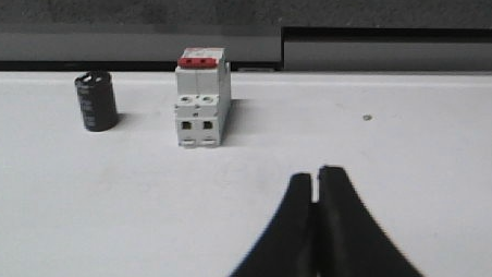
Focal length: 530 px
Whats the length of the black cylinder Around 2.1 inches.
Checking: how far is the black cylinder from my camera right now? Around 18.4 inches.
